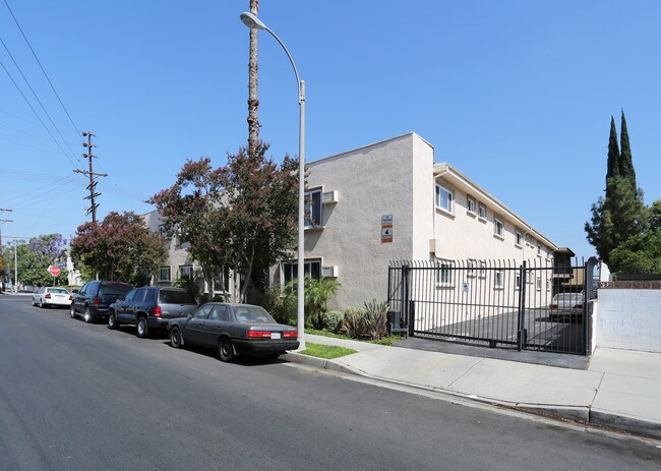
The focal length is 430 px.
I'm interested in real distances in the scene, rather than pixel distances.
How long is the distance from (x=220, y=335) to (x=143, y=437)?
524 cm

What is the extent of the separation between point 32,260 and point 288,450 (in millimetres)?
78534

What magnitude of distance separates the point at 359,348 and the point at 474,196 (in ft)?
34.9

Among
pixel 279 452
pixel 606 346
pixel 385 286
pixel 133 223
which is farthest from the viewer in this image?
pixel 133 223

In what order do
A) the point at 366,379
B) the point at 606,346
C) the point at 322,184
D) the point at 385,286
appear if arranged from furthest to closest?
the point at 322,184 > the point at 385,286 > the point at 606,346 > the point at 366,379

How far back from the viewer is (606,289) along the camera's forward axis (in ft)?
37.8

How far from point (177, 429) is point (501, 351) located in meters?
8.04

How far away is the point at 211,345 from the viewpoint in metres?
10.4

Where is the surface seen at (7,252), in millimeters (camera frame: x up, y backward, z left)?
(-2841, -70062, 53063)

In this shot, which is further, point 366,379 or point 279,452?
point 366,379

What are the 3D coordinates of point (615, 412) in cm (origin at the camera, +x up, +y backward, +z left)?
(-256, -616, -412)

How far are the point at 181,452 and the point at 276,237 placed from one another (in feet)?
33.8

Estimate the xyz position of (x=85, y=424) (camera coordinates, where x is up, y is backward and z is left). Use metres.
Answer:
(-2.30, -5.19, 2.98)

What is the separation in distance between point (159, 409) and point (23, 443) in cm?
163

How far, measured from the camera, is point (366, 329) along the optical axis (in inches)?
495

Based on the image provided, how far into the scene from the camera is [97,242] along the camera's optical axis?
2358 cm

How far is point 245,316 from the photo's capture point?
10234mm

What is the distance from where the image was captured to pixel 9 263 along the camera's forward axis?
2734 inches

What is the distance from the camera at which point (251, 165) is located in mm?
13984

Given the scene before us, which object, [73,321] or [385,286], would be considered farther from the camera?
[73,321]

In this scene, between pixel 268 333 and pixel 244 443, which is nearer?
pixel 244 443

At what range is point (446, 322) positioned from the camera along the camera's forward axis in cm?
1503

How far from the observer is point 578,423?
245 inches
